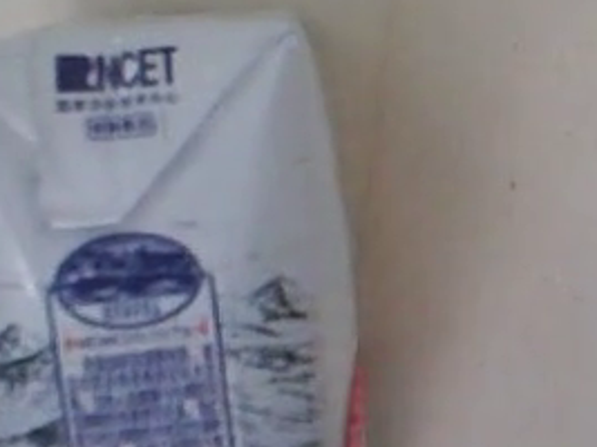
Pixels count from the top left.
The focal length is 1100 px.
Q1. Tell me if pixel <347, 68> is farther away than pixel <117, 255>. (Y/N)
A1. Y.

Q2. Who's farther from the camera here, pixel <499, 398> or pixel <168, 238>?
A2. Pixel <499, 398>.

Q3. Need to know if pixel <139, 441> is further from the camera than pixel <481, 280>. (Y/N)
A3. N.

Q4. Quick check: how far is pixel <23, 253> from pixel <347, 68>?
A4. 6 cm.

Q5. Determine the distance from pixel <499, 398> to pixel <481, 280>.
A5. 2 cm.

